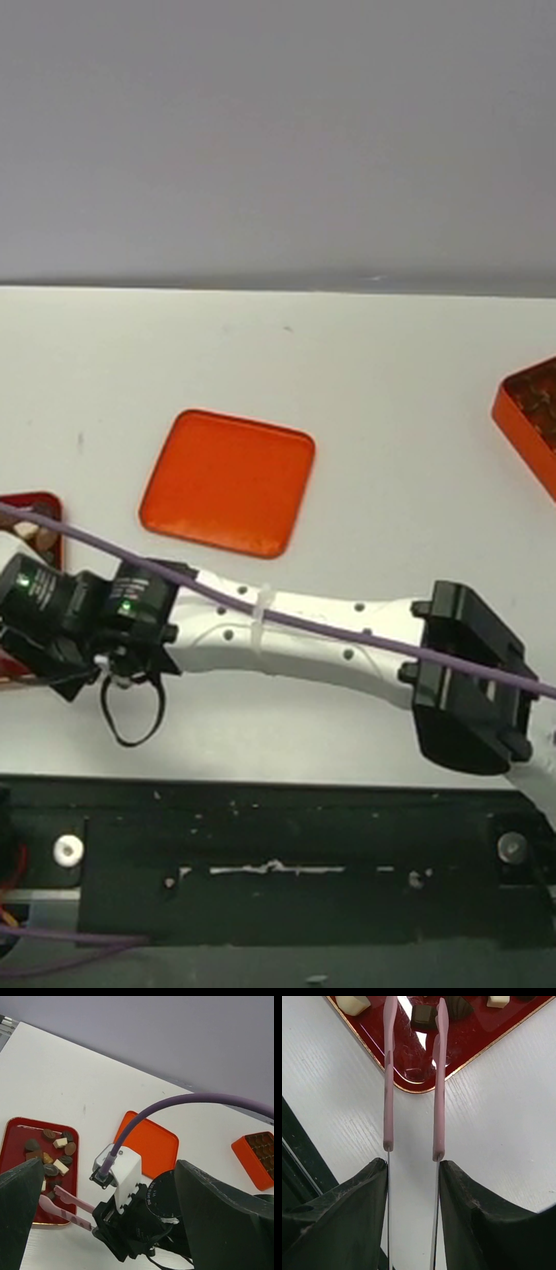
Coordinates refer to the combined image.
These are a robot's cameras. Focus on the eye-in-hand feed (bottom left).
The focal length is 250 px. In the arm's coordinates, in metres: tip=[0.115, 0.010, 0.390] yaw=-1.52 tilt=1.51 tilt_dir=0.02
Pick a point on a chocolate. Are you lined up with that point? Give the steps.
Chocolate: at (66, 1160)
Going straight down, the gripper lands at: (34, 1259)
Gap right in the picture ≈ 0.031 m
Gap up in the picture ≈ 0.206 m
Picture right, in the arm's axes = (cos(yaw), sin(yaw)) = (cos(-1.52), sin(-1.52)) = (0.051, -0.999)
Picture up, in the arm's axes = (-sin(yaw), cos(yaw)) = (0.999, 0.051)
Move = gap right × picture right + gap up × picture up = 0.031 × (0.051, -0.999) + 0.206 × (0.999, 0.051) = (0.207, -0.020) m
Target = tip + move = (0.115, 0.010) + (0.207, -0.020) = (0.322, -0.010) m
Distance to move = √(0.207² + (-0.020)²) = 0.208 m
Lined up (within 0.02 m)? 0.208 ≥ 0.02, so no
